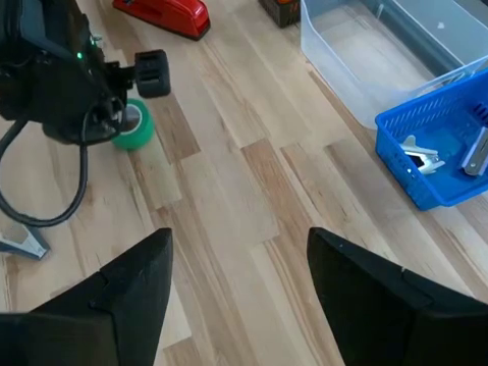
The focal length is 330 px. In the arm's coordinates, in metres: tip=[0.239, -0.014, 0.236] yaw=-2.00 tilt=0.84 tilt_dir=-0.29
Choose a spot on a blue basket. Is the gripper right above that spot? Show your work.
Blue basket: pixel (487, 101)
Going straight down, the gripper lands at: (264, 314)
Gap right in the picture ≈ 0.270 m
Gap up in the picture ≈ 0.220 m
Picture right, in the arm's axes = (cos(yaw), sin(yaw)) = (cos(-2.00), sin(-2.00)) = (-0.416, -0.909)
Picture up, in the arm's axes = (-sin(yaw), cos(yaw)) = (0.909, -0.416)
Move = gap right × picture right + gap up × picture up = 0.270 × (-0.416, -0.909) + 0.220 × (0.909, -0.416) = (0.088, -0.337) m
Target = tip + move = (0.239, -0.014) + (0.088, -0.337) = (0.327, -0.351) m
Length of the move = √(0.088² + (-0.337)²) = 0.348 m
Lined up (within 0.02 m)? 0.348 ≥ 0.02, so no
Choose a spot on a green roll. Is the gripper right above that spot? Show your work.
Green roll: pixel (137, 136)
Going straight down, the gripper lands at: (264, 314)
Gap right in the picture ≈ -0.144 m
Gap up in the picture ≈ 0.208 m
Picture right, in the arm's axes = (cos(yaw), sin(yaw)) = (cos(-2.00), sin(-2.00)) = (-0.416, -0.909)
Picture up, in the arm's axes = (-sin(yaw), cos(yaw)) = (0.909, -0.416)
Move = gap right × picture right + gap up × picture up = -0.144 × (-0.416, -0.909) + 0.208 × (0.909, -0.416) = (0.249, 0.044) m
Target = tip + move = (0.239, -0.014) + (0.249, 0.044) = (0.488, 0.030) m
Length of the move = √(0.249² + 0.044²) = 0.253 m
Lined up (within 0.02 m)? 0.253 ≥ 0.02, so no
